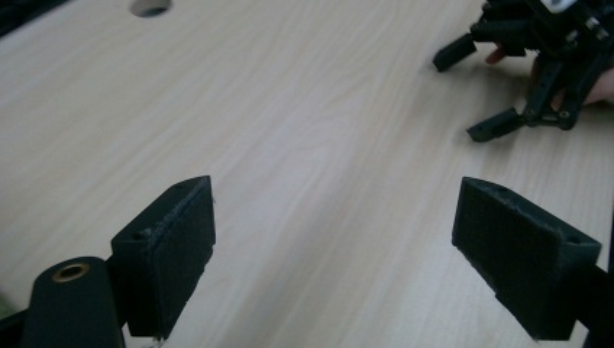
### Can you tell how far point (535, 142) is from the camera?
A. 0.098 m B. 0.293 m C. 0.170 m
B.

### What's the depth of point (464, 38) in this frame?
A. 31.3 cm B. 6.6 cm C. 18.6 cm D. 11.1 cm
A.

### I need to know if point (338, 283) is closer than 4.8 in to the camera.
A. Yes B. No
B.

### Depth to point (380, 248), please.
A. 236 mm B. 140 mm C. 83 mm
A.

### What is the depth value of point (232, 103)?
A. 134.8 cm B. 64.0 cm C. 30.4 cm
C.

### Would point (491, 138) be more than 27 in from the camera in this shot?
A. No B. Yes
A.

